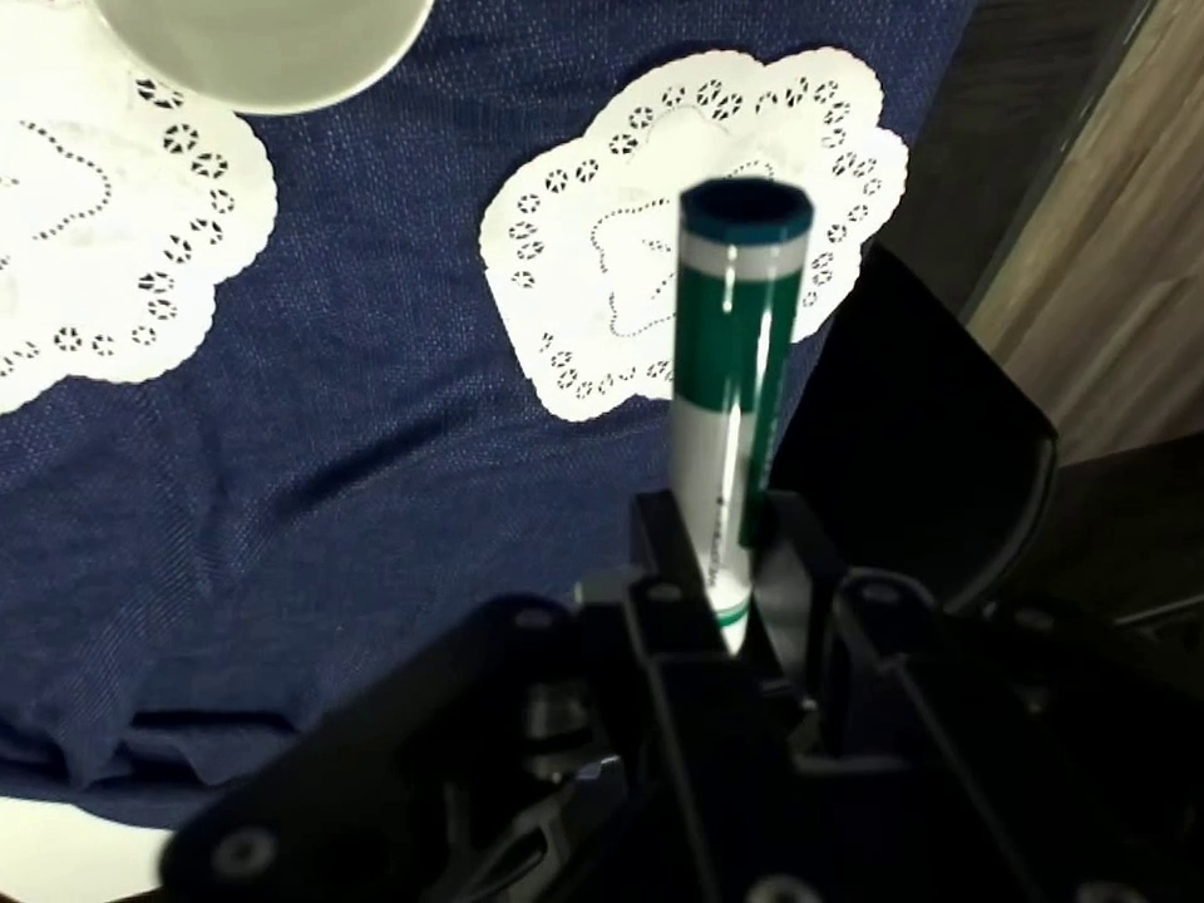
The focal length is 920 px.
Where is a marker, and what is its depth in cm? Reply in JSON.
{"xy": [745, 215], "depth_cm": 12.7}
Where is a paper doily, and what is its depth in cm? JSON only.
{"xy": [9, 205], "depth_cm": 36.6}
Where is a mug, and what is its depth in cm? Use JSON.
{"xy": [271, 54], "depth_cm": 29.7}
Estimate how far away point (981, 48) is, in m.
1.52
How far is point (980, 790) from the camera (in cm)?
8.3
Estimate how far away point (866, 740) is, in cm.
11.1
